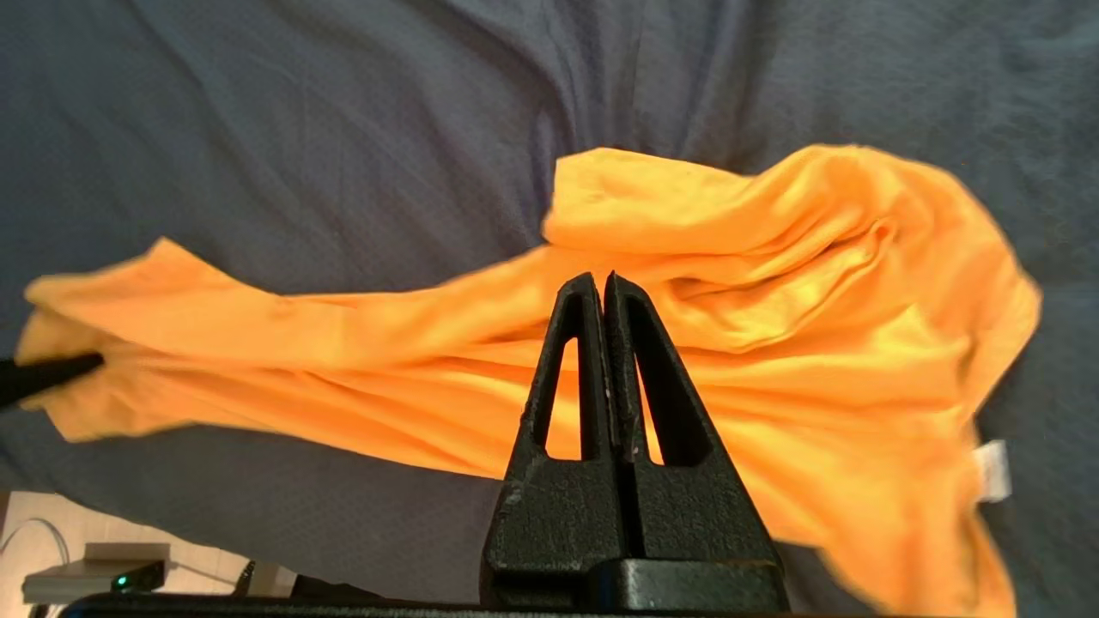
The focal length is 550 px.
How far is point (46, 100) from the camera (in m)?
0.439
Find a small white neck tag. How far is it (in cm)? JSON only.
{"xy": [992, 469], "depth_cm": 25.4}
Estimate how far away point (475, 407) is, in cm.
31.5
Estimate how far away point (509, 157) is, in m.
0.335
